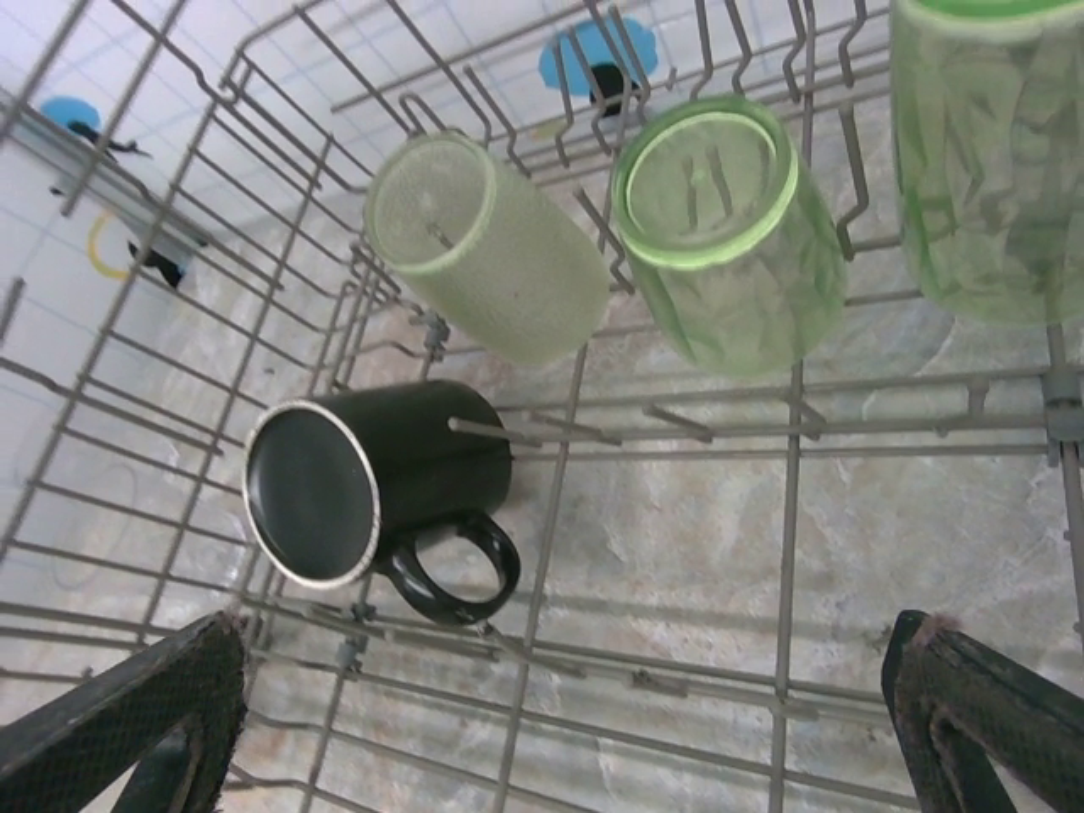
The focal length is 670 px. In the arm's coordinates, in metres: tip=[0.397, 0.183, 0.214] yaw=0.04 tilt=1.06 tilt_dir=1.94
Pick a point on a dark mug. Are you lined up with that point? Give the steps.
Dark mug: at (365, 492)
Where the gripper would land, going straight down: (834, 735)
Error right in the image ~ -0.136 m
Error up in the image ~ 0.083 m
Image right, in the arm's axes = (cos(yaw), sin(yaw)) = (cos(0.04), sin(0.04)) = (0.999, 0.040)
Image up, in the arm's axes = (-sin(yaw), cos(yaw)) = (-0.040, 0.999)
Move = error right * image right + error up * image up = -0.136 * (0.999, 0.040) + 0.083 * (-0.040, 0.999) = (-0.139, 0.077) m
Goal = tip + move = (0.397, 0.183) + (-0.139, 0.077) = (0.258, 0.260) m
Length of the move = sqrt((-0.139)**2 + 0.077**2) = 0.159 m
Lined up (within 0.02 m)? 0.159 >= 0.02, so no
